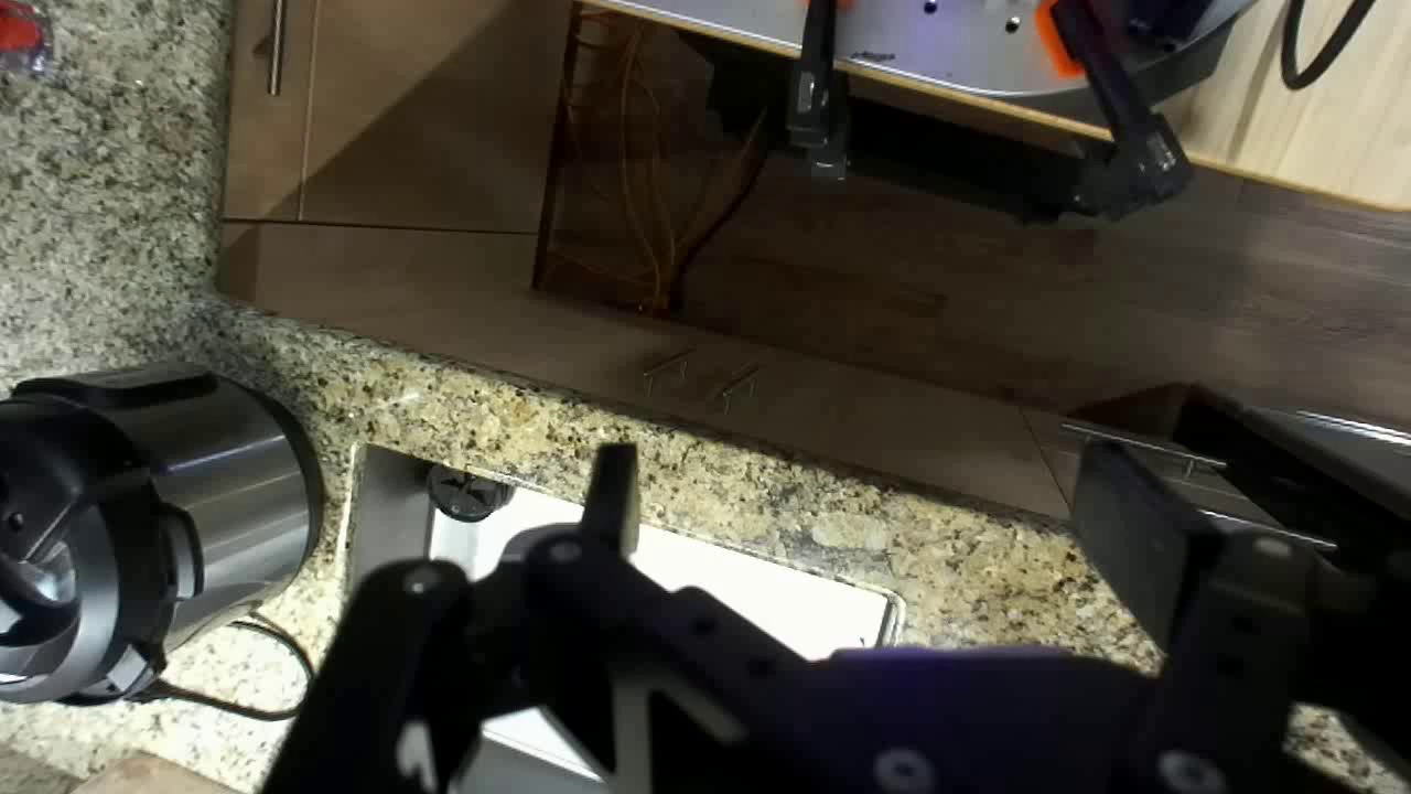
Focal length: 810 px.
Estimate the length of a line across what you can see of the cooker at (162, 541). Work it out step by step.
True span ≈ 25.7 cm
Edges: (162, 364), (162, 673)
Span in the image = 673 − 364 = 309 px
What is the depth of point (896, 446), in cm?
79.5
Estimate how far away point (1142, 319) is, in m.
1.288
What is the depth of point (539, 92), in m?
1.329
